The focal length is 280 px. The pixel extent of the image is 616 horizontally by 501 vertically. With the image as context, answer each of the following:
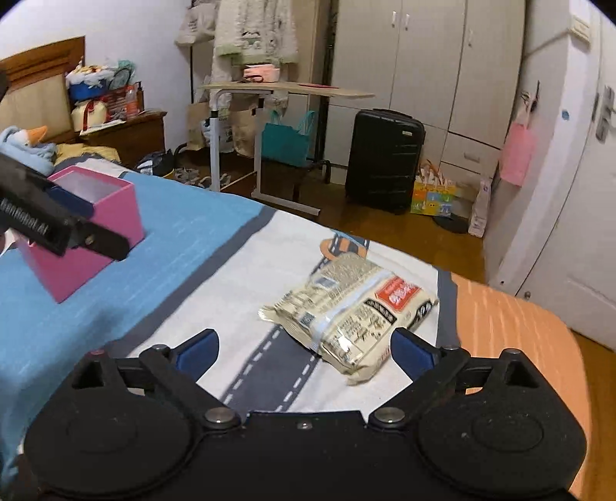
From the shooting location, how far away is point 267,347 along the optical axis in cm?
30.3

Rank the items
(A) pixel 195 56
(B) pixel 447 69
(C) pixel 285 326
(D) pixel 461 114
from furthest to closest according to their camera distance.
(A) pixel 195 56, (D) pixel 461 114, (B) pixel 447 69, (C) pixel 285 326

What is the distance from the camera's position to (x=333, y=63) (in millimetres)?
1299

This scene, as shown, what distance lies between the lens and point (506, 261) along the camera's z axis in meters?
1.01

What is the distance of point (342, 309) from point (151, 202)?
0.49 meters

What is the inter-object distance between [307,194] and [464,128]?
1.02 metres

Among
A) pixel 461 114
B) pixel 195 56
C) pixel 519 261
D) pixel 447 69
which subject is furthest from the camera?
pixel 195 56

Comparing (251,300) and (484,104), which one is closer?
(251,300)

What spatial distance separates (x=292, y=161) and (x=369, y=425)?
63.99 inches

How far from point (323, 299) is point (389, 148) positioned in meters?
1.26

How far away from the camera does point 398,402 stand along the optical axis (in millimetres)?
60

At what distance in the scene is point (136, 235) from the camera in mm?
433

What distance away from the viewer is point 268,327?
0.33 meters

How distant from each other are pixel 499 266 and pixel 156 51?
7.331 feet

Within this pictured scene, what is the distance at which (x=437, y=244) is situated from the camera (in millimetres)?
1355

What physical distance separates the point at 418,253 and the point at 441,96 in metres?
0.90

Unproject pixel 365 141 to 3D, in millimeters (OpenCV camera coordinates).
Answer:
(318, -656, 1354)

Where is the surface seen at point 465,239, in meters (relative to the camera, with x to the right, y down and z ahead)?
(0.906, -0.166, 1.429)

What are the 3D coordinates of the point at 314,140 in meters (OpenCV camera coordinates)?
(0.064, -0.782, 1.632)

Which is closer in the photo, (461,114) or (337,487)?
(337,487)

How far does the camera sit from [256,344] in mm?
304

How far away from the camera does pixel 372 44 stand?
117.4 cm

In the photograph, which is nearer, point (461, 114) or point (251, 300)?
point (251, 300)
